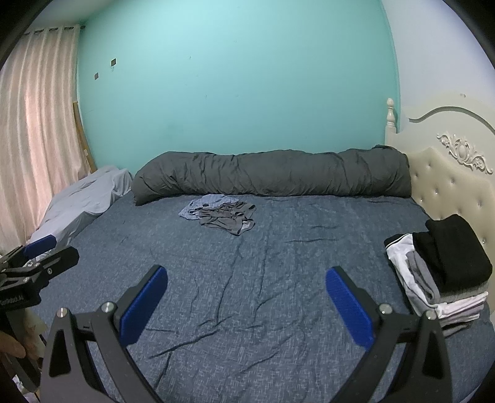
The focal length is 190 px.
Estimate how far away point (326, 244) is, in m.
0.68
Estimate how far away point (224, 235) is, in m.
0.79
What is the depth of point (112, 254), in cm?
70.1
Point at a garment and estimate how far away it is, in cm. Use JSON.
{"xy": [210, 200], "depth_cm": 100.9}
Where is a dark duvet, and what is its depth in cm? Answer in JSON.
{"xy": [246, 323], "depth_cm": 45.4}
